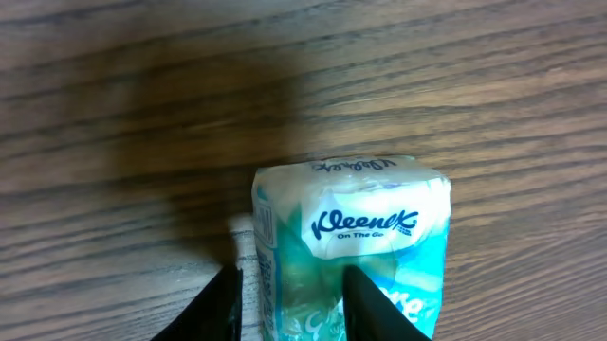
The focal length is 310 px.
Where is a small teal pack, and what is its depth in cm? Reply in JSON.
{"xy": [355, 211], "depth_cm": 7.8}
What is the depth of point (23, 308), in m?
0.090
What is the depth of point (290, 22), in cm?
8.0
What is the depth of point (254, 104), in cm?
8.5
